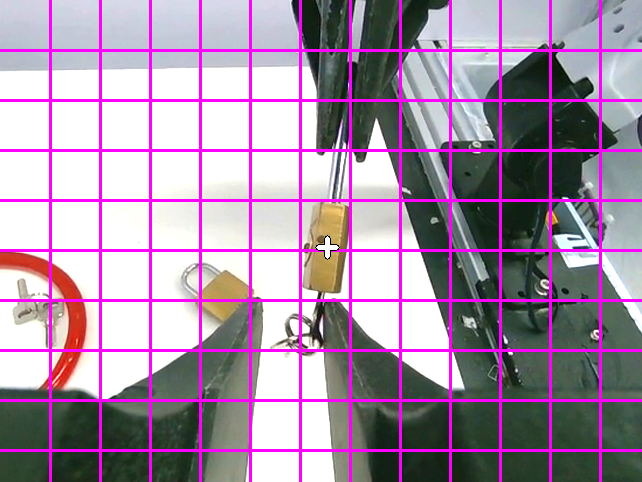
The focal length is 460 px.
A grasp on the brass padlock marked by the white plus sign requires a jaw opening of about 0.5 inches.
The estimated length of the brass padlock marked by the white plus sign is 1.0 inches.
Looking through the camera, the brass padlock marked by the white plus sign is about 5.1 inches away.
